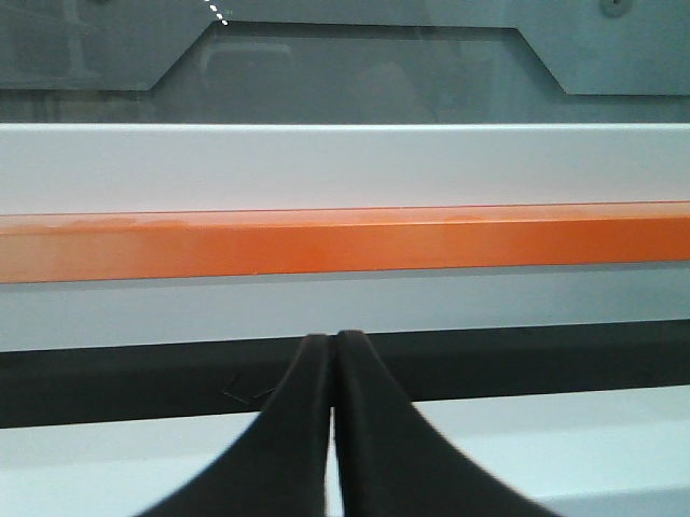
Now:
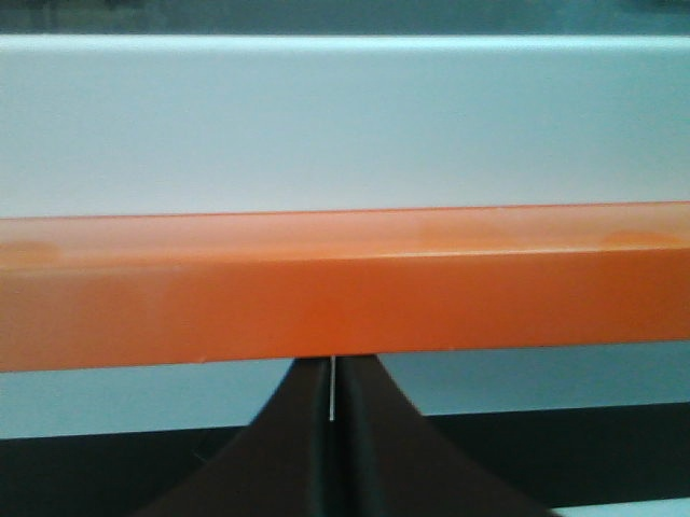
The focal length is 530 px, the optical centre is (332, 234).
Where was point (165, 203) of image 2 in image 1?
[233, 180]
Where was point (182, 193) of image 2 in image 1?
[242, 175]
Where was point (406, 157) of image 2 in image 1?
[360, 158]
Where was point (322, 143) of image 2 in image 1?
[316, 149]
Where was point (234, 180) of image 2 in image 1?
[270, 168]
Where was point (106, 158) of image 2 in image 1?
[205, 155]
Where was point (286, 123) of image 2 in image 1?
[298, 138]
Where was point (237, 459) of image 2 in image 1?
on the gripper
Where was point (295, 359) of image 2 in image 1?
on the gripper
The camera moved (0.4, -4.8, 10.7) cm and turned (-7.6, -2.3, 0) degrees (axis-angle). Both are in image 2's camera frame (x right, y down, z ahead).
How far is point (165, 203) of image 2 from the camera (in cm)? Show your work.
Match in image 1: (233, 180)
Lens distortion: small
Corrected for the turn = (233, 180) rotated by (7.6, 2.3, 0) degrees = (253, 108)
Shift in y = 108 − 203 = -95 px
Pixels from centre = 108 − 234 = -126 px
Depth = (focal length × move down − pixels from centre × move ahead) ÷ shift = (530 × (-4.8) − (-126) × 10.7) ÷ (-95) = (-2544 − (-1348.2)) ÷ (-95) = -1195.8 ÷ (-95) = 12.6 cm
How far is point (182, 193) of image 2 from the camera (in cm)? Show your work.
Match in image 1: (242, 175)
Lens distortion: small
Corrected for the turn = (242, 175) rotated by (7.6, 2.3, 0) degrees = (262, 103)
Shift in y = 103 − 193 = -90 px
Pixels from centre = 103 − 234 = -131 px
Depth = (focal length × move down − pixels from centre × move ahead) ÷ shift = (530 × (-4.8) − (-131) × 10.7) ÷ (-90) = (-2544 − (-1401.7)) ÷ (-90) = -1142.3 ÷ (-90) = 12.7 cm
